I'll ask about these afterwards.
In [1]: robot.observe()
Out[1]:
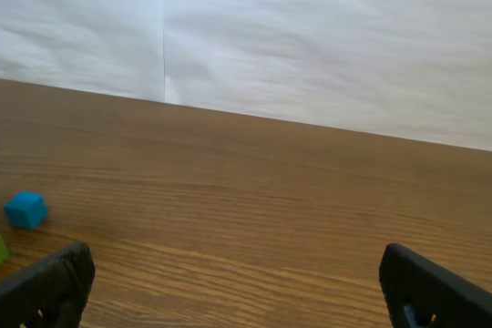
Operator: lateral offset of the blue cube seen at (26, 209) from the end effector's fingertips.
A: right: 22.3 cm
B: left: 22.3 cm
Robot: B
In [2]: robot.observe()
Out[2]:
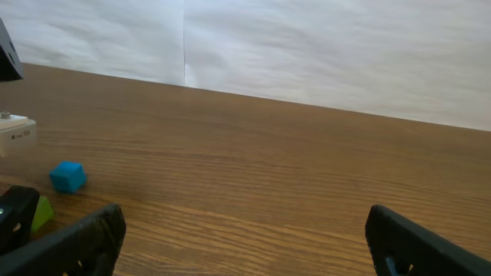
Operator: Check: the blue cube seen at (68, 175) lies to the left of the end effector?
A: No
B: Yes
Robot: B
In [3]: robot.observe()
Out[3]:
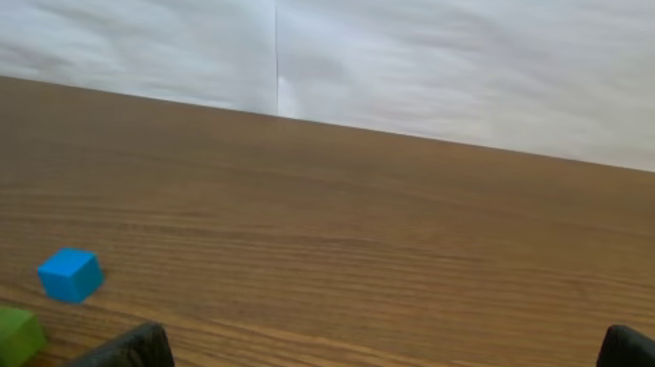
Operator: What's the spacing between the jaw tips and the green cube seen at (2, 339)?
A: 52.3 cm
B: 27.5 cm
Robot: B
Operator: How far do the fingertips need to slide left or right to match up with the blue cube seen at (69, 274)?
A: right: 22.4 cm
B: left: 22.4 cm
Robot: B
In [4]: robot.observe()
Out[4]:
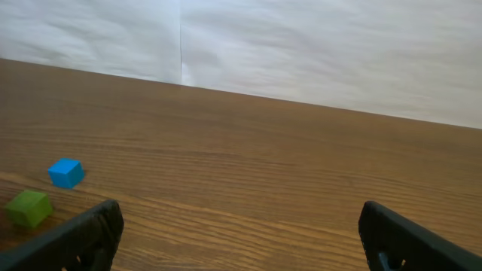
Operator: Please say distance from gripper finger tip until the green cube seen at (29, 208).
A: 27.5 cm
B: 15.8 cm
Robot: A
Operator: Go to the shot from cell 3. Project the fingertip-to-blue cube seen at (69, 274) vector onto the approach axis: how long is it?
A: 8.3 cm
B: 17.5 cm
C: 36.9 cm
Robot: B
